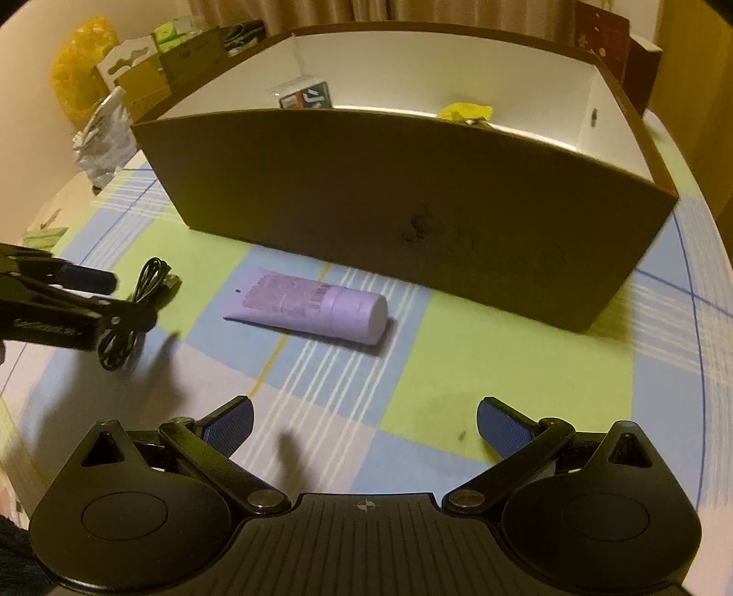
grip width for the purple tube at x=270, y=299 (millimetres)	30
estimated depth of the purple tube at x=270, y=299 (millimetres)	205
